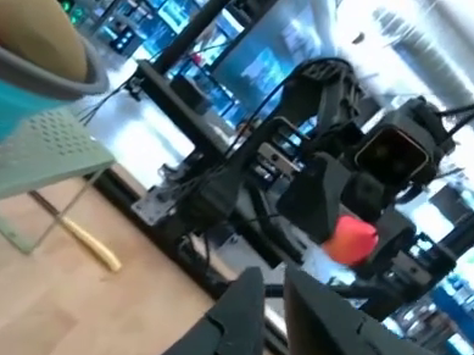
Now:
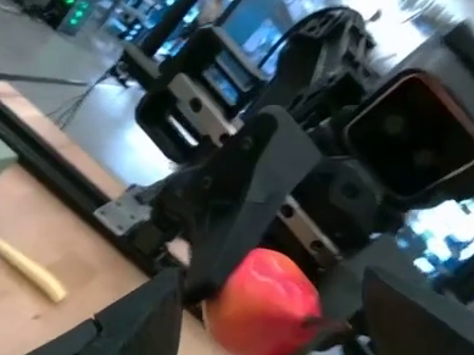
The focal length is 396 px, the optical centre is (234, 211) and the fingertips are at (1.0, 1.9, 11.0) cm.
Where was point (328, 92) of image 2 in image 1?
[337, 133]
